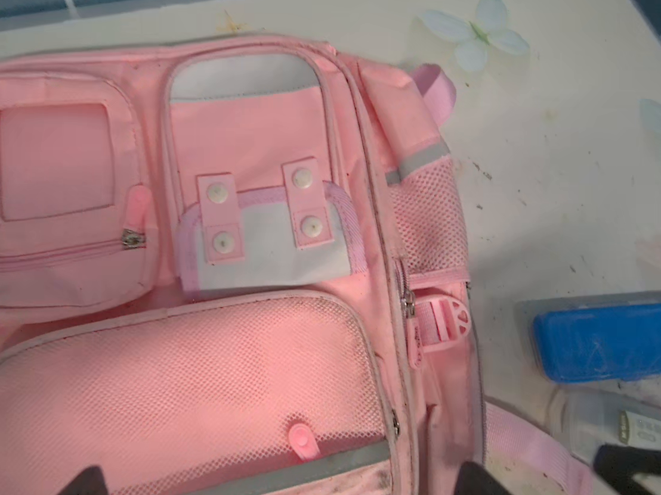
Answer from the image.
Prompt: If the robot shifts sideways to the camera's right, does it go toward or away from the bag located at [139, 271]?
Response: Away from.

Prompt: Which border of the image, left or right, is nearer to the bag located at [139, 271]?
Response: Left.

Prompt: Does the right side of the frame lie nearer to the blue case located at [624, 341] than the left side does?
Response: Yes.

